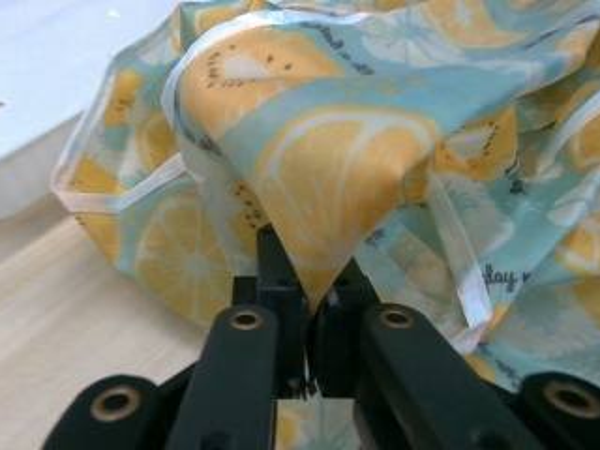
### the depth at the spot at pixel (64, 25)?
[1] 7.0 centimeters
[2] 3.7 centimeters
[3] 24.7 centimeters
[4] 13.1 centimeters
3

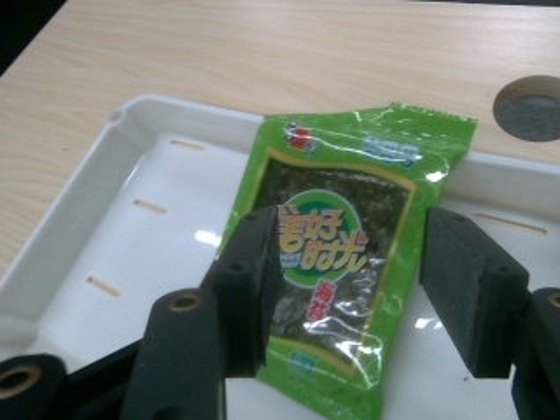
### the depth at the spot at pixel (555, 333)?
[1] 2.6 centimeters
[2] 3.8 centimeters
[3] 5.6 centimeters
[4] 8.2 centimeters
3

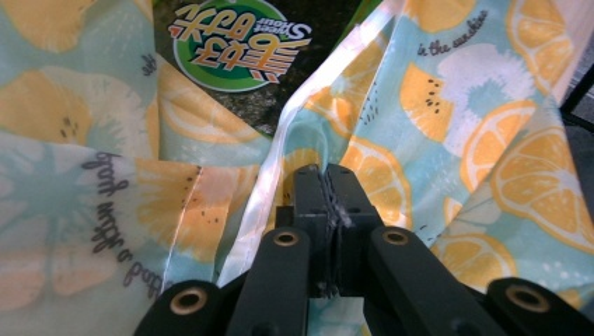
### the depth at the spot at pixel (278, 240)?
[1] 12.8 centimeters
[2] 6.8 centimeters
2

